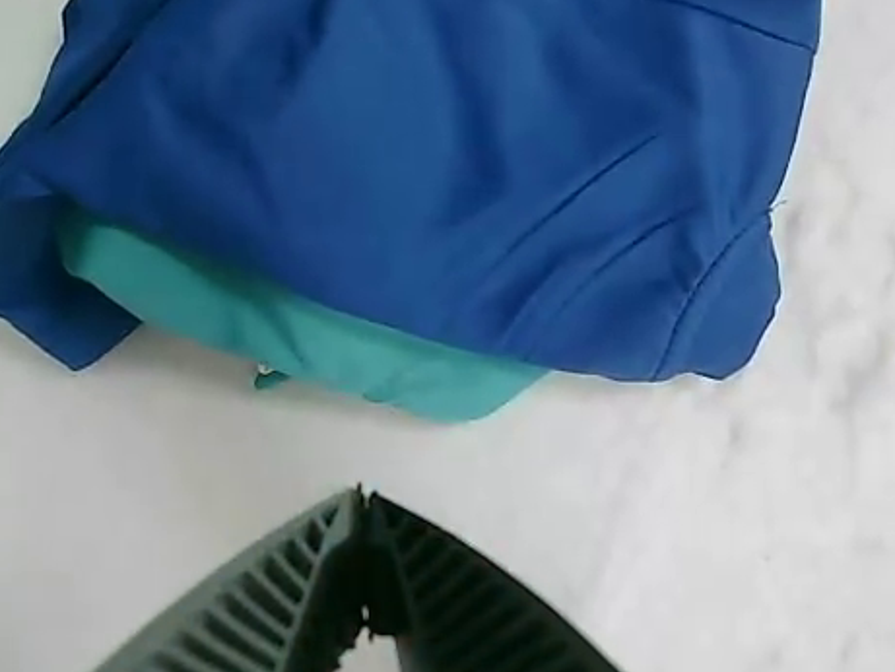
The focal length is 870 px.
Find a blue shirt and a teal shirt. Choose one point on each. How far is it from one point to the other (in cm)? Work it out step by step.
Blue shirt: at (472, 119), depth ≈ 24.9 cm
Teal shirt: at (319, 344), depth ≈ 26.3 cm
Difference across the image ≈ 7.8 cm
Depth difference = 26.3 - 24.9 = 1.4 cm
Distance = √(difference across the image² + depth difference²) = √(7.8² + 1.4²) = 7.9 cm
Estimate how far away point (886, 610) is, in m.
0.255
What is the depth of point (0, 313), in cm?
29.4
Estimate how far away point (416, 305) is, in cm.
25.3
